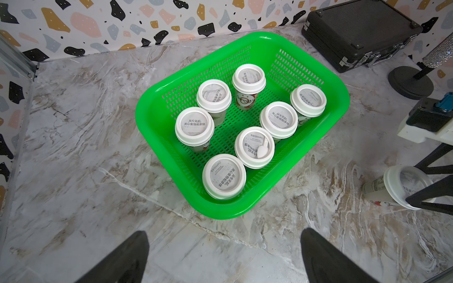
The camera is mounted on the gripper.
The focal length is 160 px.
Given the yogurt cup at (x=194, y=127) and the green basket at (x=290, y=68), the object that is smaller in reality is the yogurt cup.
Compared with the yogurt cup, the black case at (x=357, y=31) sits to the right in the photo.
toward the yogurt cup, the camera-relative depth direction for the black case at (x=357, y=31): closer
In this shot, the vertical image direction of the black case at (x=357, y=31) with respect to the yogurt cup is up.
To reach the yogurt cup, the green basket at (x=290, y=68) would have to move horizontally in the image, toward the left.
Toward the yogurt cup, the green basket at (x=290, y=68) must move in the image in this vertical direction: down.
